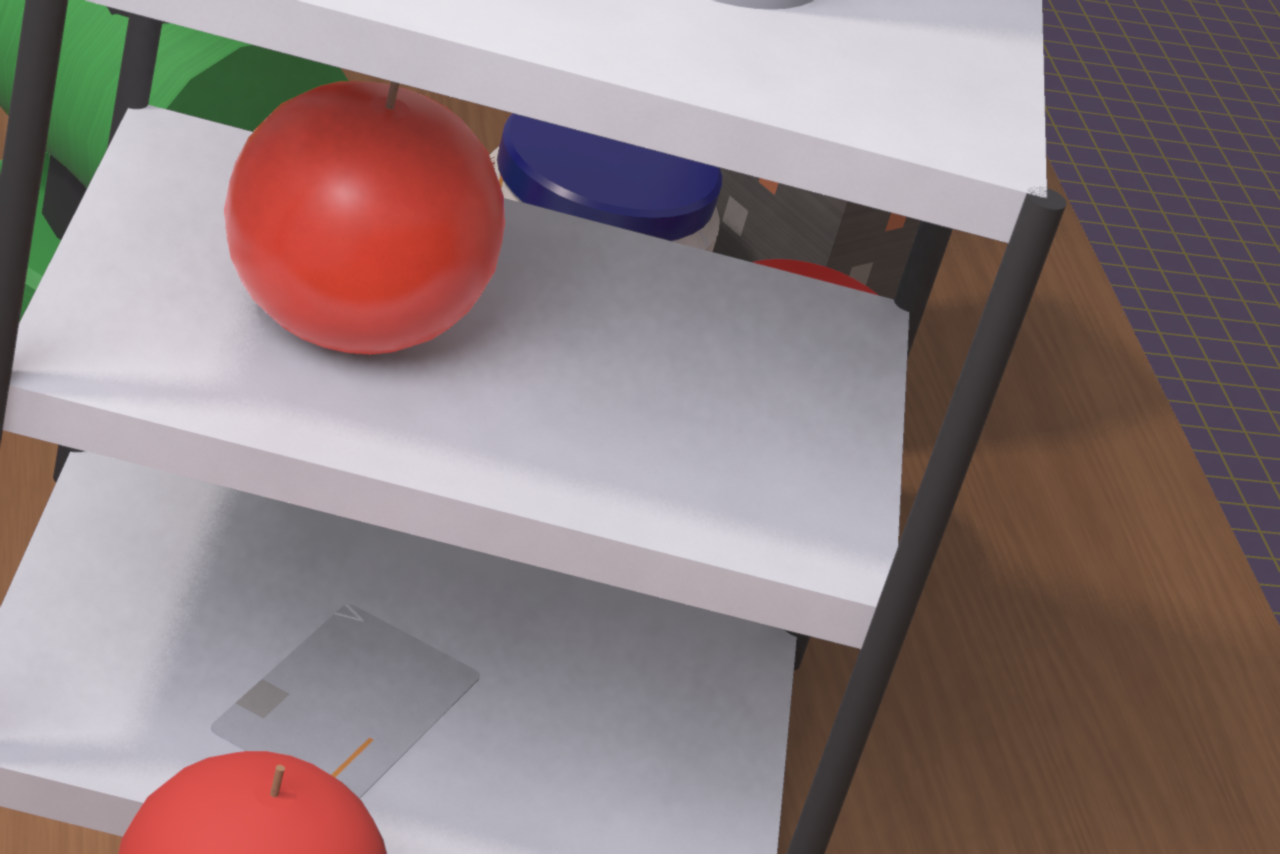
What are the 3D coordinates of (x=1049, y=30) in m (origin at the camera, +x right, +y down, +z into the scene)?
(0.425, -0.411, 3.213)

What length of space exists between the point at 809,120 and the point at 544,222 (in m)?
0.22

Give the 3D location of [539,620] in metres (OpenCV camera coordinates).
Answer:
(-0.035, 0.067, 1.068)

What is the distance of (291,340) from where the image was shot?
3.016ft

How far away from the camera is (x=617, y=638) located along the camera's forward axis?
1.07 meters

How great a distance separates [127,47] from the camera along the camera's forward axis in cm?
99.3

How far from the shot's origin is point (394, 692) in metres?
1.02

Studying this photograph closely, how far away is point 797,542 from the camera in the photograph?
2.944 feet

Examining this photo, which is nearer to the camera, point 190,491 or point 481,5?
point 481,5

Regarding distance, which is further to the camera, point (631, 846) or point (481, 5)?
point (631, 846)

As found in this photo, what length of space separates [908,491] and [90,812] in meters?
0.39

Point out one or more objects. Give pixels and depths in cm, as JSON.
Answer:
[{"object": "card", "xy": [348, 699], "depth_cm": 101.0}]

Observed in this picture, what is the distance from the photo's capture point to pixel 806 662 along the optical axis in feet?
3.65

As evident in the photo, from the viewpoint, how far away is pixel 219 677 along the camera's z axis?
1004mm

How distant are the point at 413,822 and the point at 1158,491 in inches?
16.32

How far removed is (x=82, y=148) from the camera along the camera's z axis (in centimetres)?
110.7

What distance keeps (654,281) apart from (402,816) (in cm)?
18.8

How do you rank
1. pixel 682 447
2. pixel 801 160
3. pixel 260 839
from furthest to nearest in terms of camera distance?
pixel 682 447 > pixel 260 839 > pixel 801 160
